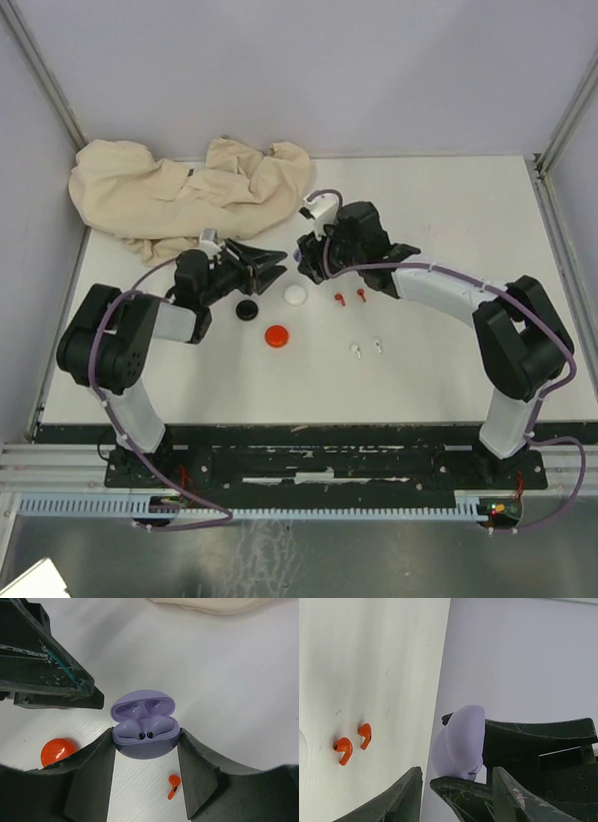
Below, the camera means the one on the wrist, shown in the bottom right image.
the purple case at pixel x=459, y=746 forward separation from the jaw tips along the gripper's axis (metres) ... 0.018
